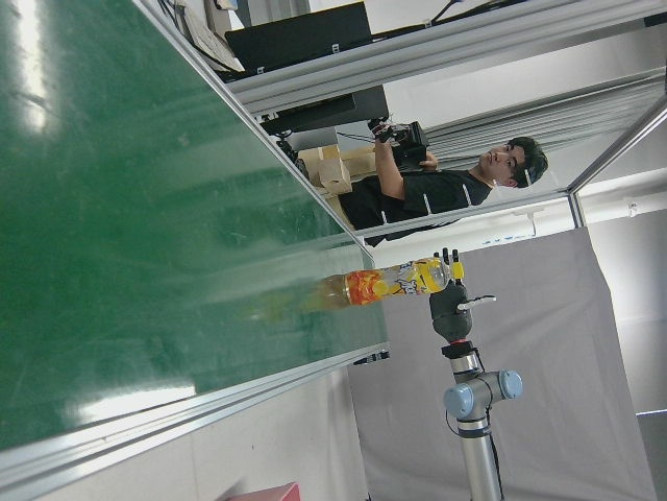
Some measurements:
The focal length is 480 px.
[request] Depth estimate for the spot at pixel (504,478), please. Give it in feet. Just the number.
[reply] 5.2
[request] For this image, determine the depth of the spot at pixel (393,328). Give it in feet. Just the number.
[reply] 5.7
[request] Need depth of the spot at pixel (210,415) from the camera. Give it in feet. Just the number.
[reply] 1.0
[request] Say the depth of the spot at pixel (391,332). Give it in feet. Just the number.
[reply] 5.7
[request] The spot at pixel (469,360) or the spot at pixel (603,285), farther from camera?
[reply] spot at pixel (603,285)
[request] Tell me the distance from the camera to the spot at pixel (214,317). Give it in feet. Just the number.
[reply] 1.1
